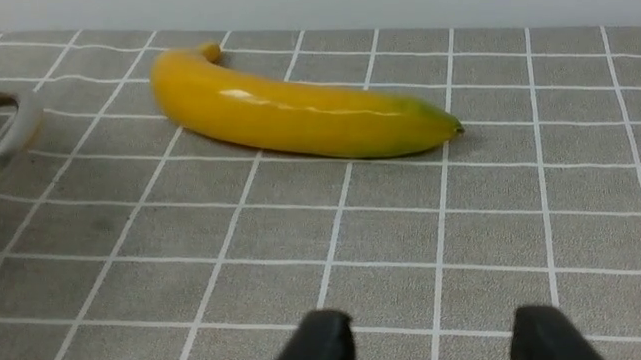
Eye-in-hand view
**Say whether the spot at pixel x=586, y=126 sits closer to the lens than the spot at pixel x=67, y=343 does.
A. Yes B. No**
B.

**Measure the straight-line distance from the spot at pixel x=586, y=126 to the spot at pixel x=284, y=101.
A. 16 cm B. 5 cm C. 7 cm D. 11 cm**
A.

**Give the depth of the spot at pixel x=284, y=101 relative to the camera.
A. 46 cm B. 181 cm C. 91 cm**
A.

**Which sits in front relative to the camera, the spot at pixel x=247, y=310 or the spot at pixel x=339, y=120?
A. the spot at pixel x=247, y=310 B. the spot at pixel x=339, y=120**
A.

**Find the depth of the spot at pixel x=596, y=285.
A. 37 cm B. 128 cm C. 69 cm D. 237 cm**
A.

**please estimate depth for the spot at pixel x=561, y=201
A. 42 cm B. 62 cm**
A.

